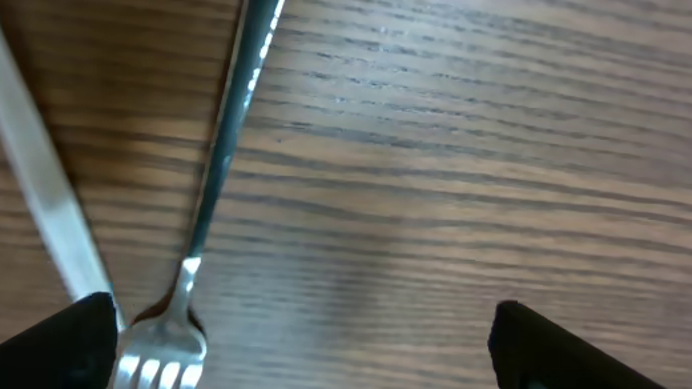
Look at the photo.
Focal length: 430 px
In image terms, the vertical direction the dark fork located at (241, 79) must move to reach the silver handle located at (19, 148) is down.
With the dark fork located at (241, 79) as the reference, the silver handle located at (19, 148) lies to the left in the picture.
